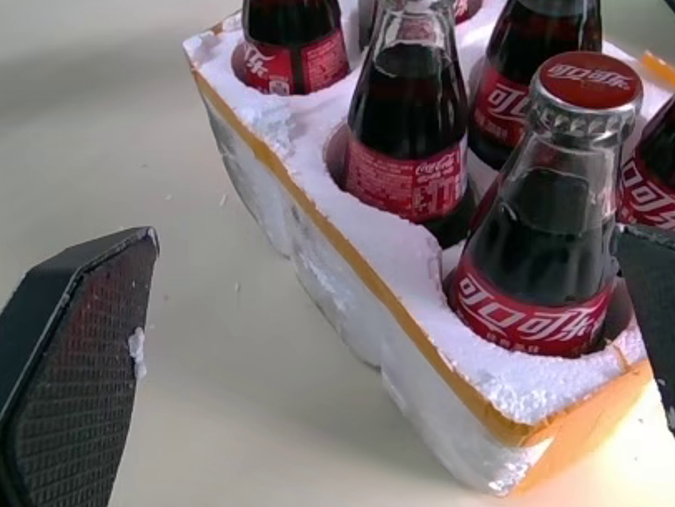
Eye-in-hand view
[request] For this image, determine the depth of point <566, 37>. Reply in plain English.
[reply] Maybe 10.5 inches.
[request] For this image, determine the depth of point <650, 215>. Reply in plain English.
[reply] Maybe 9.7 inches.
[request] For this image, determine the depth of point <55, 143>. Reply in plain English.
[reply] Maybe 16.7 inches.
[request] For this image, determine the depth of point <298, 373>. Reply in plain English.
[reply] Maybe 12.5 inches.
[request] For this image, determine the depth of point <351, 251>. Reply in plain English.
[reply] Maybe 9.7 inches.
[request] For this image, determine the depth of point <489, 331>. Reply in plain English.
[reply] Maybe 8.9 inches.
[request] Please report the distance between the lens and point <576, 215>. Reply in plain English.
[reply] About 7.4 inches.
